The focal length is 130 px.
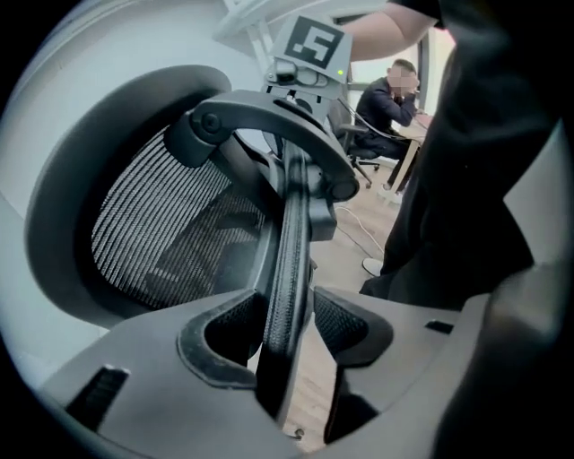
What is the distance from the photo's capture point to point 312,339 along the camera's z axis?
28.26 inches

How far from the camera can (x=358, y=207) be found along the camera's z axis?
1.191 m

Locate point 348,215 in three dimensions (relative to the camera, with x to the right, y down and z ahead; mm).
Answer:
(568, -116, 1176)

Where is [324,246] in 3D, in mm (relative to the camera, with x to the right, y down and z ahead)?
(308, 155, 1077)

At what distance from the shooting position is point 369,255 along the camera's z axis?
939mm

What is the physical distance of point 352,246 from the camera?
1.016m

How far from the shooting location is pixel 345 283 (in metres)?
0.881

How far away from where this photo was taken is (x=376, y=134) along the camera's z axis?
83.6 cm

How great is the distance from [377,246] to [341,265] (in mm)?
333

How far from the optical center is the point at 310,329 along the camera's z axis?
29.67 inches

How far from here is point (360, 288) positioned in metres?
0.836

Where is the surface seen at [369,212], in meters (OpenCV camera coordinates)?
(0.762, -0.150, 1.134)

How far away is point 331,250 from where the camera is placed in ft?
3.430
